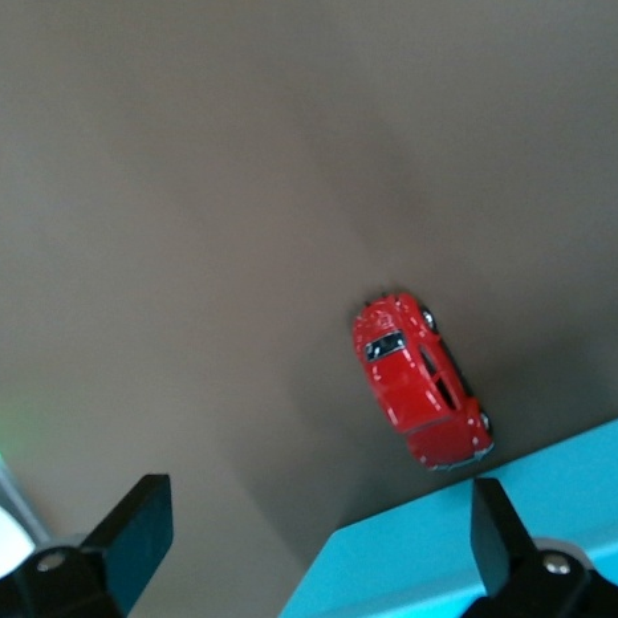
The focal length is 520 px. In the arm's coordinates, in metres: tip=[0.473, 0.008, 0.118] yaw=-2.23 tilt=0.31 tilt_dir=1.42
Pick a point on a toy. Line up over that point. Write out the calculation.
Toy: pixel (419, 398)
Going straight down, the gripper lands at: (389, 371)
Offset right in the picture ≈ 0.015 m
Offset up in the picture ≈ -0.013 m
Picture right, in the arm's axes = (cos(yaw), sin(yaw)) = (cos(-2.23), sin(-2.23)) = (-0.612, -0.790)
Picture up, in the arm's axes = (-sin(yaw), cos(yaw)) = (0.790, -0.612)
Move = offset right × picture right + offset up × picture up = 0.015 × (-0.612, -0.790) + (-0.013) × (0.790, -0.612) = (-0.019, -0.004) m
Goal = tip + move = (0.473, 0.008) + (-0.019, -0.004) = (0.454, 0.004) m
Distance to move = √((-0.019)² + (-0.004)²) = 0.019 m
Lined up to begin with (within 0.02 m)? 0.019 < 0.02, so yes
